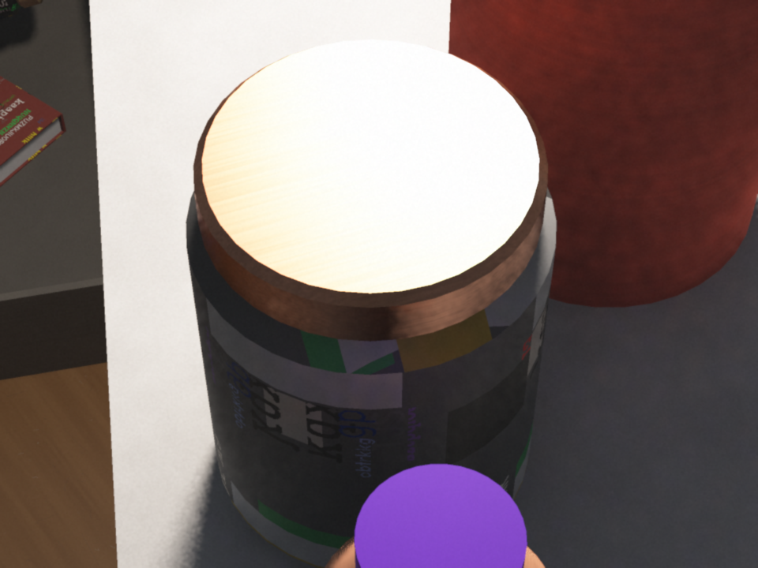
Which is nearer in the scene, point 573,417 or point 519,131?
point 519,131

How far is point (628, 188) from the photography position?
423mm

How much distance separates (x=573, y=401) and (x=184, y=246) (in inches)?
4.55

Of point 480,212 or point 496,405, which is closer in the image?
point 480,212

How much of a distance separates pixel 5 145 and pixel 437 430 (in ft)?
2.627

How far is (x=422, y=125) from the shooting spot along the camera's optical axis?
0.353 m

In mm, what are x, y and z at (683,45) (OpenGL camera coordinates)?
(68, 53, -384)

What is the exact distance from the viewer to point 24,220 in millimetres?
1095

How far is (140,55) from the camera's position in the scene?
1.703ft

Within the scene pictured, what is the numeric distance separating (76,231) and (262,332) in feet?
2.513

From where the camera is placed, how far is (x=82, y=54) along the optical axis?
3.889ft

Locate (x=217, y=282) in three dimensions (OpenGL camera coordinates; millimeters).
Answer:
(-33, 0, -350)

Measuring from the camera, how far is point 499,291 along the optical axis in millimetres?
341

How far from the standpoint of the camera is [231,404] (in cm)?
37.4

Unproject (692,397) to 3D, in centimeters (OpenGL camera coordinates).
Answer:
(8.1, -2.9, -44.4)

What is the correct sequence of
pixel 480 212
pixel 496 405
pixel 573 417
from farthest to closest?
pixel 573 417 → pixel 496 405 → pixel 480 212

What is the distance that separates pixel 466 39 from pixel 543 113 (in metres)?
0.028

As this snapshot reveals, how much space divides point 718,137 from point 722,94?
0.016m

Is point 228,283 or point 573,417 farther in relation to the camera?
point 573,417

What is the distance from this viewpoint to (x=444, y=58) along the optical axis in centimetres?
36.4

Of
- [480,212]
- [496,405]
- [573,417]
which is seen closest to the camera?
[480,212]

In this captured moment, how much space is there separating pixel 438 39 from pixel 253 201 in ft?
0.643

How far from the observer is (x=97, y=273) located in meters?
1.069
